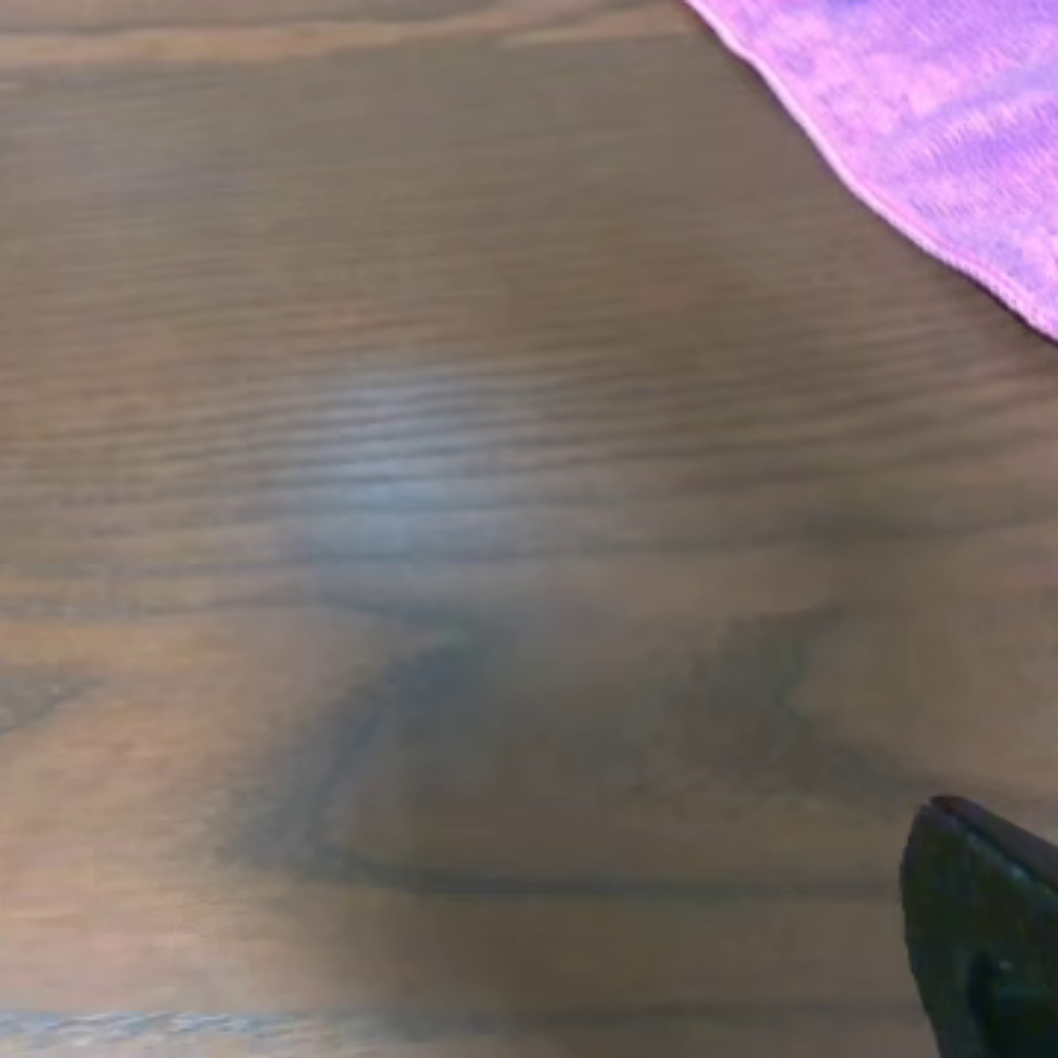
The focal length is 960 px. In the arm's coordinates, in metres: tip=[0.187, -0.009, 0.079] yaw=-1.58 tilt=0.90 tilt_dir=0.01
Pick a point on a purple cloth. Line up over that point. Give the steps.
Purple cloth: pixel (1027, 121)
Spot straight below the gripper: (439, 934)
Offset right in the image ≈ 0.153 m
Offset up in the image ≈ 0.195 m
Image right, in the arm's axes = (cos(yaw), sin(yaw)) = (cos(-1.58), sin(-1.58)) = (-0.009, -1.000)
Image up, in the arm's axes = (-sin(yaw), cos(yaw)) = (1.000, -0.009)
Move = offset right × image right + offset up × image up = 0.153 × (-0.009, -1.000) + 0.195 × (1.000, -0.009) = (0.194, -0.155) m
New position = tip + move = (0.187, -0.009) + (0.194, -0.155) = (0.381, -0.164) m
Distance to move = √(0.194² + (-0.155)²) = 0.248 m
Already lined up (within 0.02 m)? 0.248 ≥ 0.02, so no
